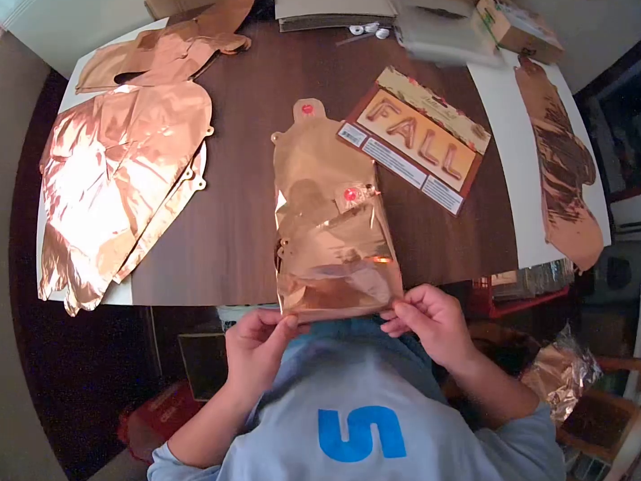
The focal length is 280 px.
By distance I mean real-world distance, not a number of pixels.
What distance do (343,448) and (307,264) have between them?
202mm

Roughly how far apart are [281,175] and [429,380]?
30.4cm

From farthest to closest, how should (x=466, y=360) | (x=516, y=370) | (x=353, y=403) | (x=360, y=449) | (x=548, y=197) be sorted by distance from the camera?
(x=516, y=370) → (x=548, y=197) → (x=466, y=360) → (x=353, y=403) → (x=360, y=449)

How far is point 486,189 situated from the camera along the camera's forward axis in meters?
0.34

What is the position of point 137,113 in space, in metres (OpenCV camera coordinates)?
(-0.298, -0.208, 0.342)

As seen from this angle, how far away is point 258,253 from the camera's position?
329 mm

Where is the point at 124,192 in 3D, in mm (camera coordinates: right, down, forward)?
(-290, -69, 329)

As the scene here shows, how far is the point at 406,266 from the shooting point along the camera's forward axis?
1.085 feet

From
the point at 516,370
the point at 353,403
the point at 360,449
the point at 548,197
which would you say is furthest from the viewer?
the point at 516,370

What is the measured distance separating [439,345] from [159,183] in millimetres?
415

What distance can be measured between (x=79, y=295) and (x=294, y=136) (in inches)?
16.48

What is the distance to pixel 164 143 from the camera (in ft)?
1.10

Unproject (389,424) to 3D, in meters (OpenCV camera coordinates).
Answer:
(0.066, 0.171, 0.210)

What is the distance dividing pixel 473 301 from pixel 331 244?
560 mm

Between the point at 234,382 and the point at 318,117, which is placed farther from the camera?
the point at 318,117

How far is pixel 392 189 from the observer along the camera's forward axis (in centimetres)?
34.0

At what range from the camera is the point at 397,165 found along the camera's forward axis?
0.34 metres

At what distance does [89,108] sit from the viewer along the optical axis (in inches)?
13.64

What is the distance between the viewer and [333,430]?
21.4 cm

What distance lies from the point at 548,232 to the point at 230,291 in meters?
0.49

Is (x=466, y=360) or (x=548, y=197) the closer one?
(x=466, y=360)

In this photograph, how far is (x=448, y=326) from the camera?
27.9 cm

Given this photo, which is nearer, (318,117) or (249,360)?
(249,360)
